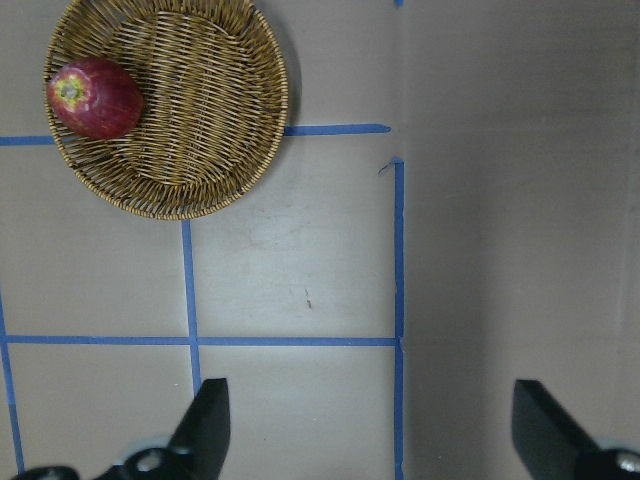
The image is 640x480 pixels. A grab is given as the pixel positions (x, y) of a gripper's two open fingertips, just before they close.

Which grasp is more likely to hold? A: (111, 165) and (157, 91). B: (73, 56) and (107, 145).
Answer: B

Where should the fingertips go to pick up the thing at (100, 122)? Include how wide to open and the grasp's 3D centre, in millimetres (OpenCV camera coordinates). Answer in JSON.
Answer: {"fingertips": [[93, 144], [97, 49]], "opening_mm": 88, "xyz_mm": [-222, -135, 443]}

